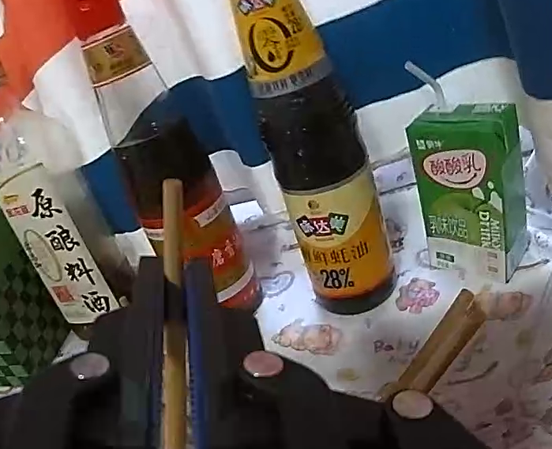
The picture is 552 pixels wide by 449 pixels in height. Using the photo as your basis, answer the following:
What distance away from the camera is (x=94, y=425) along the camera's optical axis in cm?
7.4

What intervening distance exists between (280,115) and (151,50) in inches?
4.32

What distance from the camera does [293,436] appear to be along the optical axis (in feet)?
0.233

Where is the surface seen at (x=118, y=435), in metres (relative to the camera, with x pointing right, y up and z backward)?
(-0.024, -0.037, -0.073)

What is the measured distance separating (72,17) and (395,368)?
316 mm

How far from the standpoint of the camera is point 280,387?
0.082 m

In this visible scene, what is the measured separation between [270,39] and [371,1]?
0.254 ft

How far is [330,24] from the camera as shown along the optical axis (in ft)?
0.914

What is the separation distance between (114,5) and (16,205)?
16.4 centimetres

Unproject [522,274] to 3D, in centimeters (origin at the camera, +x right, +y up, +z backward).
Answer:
(16.7, -3.9, -29.6)

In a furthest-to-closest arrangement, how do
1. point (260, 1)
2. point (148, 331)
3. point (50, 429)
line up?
point (260, 1) → point (148, 331) → point (50, 429)

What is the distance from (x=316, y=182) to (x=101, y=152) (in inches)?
6.24

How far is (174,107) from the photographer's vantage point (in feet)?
0.991

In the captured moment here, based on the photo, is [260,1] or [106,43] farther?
[106,43]

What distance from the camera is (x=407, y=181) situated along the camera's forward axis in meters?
0.393

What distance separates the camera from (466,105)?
28.8cm

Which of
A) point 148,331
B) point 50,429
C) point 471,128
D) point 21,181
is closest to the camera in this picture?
point 50,429

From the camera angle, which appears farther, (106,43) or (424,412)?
(106,43)

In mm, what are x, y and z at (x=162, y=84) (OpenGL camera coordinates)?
(-72, 89, -295)

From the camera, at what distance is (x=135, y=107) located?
0.290m

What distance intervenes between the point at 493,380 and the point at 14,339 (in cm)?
36.6

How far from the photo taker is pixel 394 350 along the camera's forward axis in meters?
0.313
